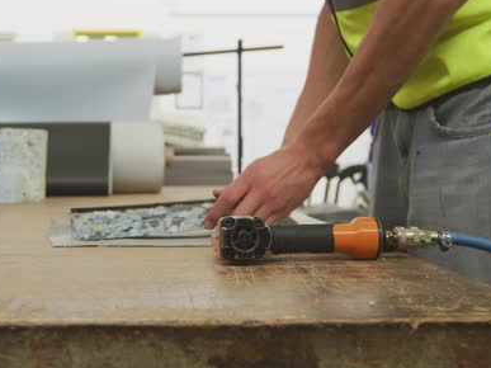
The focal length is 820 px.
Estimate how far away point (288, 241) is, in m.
1.144
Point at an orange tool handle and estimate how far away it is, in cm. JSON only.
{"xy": [330, 239], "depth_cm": 114.3}
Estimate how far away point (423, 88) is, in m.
1.477
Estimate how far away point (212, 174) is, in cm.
256.6
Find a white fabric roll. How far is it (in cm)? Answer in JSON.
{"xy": [137, 156], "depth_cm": 207.0}
